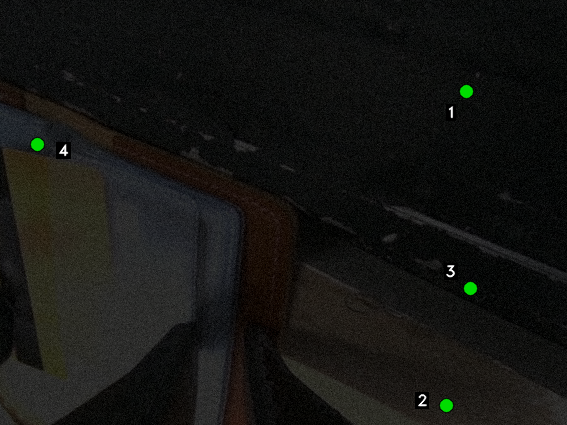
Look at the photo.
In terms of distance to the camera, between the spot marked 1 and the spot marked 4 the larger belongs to the spot marked 4.
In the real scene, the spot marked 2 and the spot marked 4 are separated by 5.2 inches, point to point.
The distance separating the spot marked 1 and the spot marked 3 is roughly 1.5 inches.
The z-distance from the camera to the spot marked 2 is 4.9 inches.
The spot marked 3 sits 4.3 inches from the camera.
